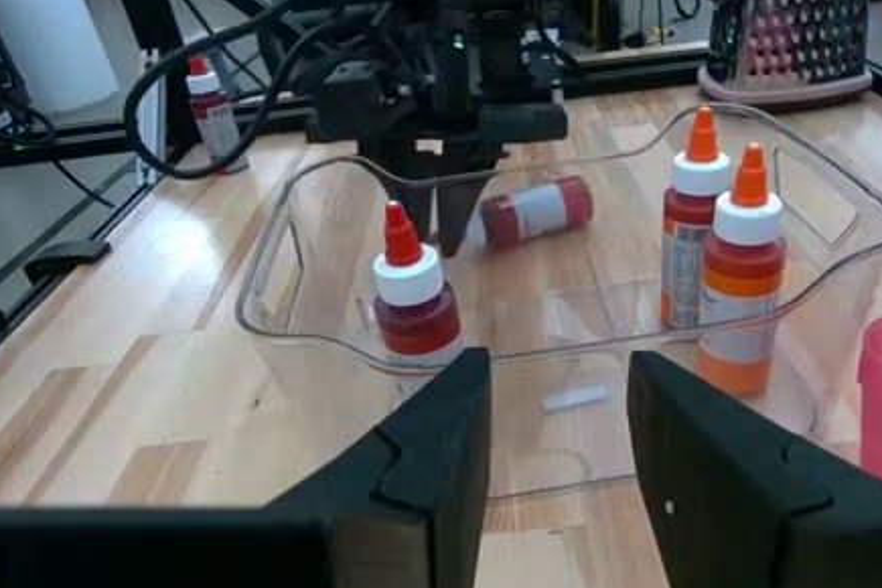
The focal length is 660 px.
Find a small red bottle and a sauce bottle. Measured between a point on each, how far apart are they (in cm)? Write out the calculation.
Small red bottle: pixel (414, 305), depth ≈ 25.6 cm
Sauce bottle: pixel (704, 169), depth ≈ 29.3 cm
Difference across the image ≈ 13.7 cm
Depth difference = 29.3 - 25.6 = 3.7 cm
Total distance = sqrt(difference across the image^2 + depth difference^2) = sqrt(13.7^2 + 3.7^2) = 14.2 cm
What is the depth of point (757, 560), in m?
0.061
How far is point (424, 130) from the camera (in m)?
0.389
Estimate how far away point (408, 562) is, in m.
0.055
